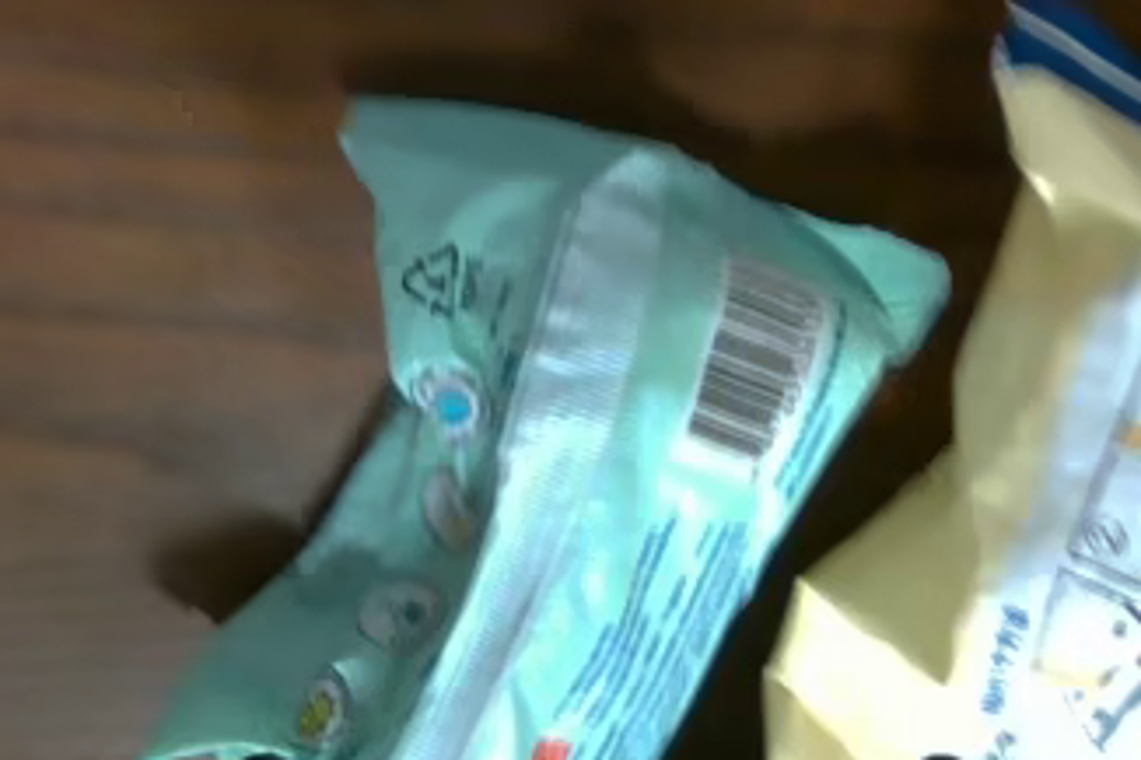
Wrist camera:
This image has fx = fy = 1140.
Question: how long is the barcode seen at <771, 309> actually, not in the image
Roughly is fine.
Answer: The longest visible dimension of the barcode seen at <771, 309> is 0.02 metres.

